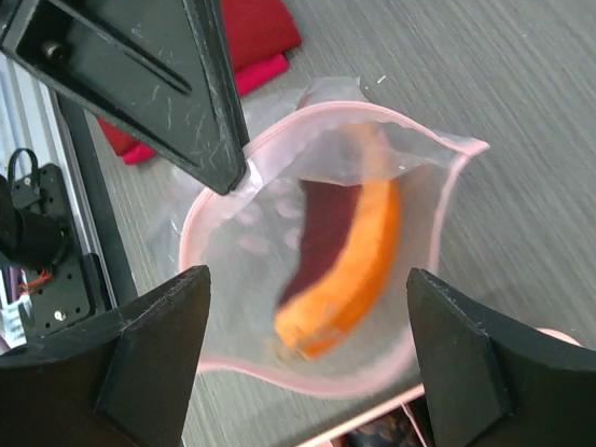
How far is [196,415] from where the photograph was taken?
409 mm

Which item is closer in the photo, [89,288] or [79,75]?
[79,75]

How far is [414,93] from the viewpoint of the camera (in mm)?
427

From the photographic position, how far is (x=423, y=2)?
44.9 cm

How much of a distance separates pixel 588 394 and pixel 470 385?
0.134 ft

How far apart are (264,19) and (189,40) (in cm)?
36.6

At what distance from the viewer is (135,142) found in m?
0.470

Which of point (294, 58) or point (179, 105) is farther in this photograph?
point (294, 58)

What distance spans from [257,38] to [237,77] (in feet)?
0.152

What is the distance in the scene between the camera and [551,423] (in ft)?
0.192

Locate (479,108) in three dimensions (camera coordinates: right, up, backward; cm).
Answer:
(17.7, 11.3, -40.6)

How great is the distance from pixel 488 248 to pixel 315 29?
0.304m

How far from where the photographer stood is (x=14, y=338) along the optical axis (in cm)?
48.2

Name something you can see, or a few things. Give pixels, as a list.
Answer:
- orange wedge [350,254]

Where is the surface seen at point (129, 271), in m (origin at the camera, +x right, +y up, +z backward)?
(-0.186, -0.054, -0.474)

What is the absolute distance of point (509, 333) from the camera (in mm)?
86

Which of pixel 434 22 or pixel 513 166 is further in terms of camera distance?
pixel 434 22

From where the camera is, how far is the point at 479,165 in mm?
392
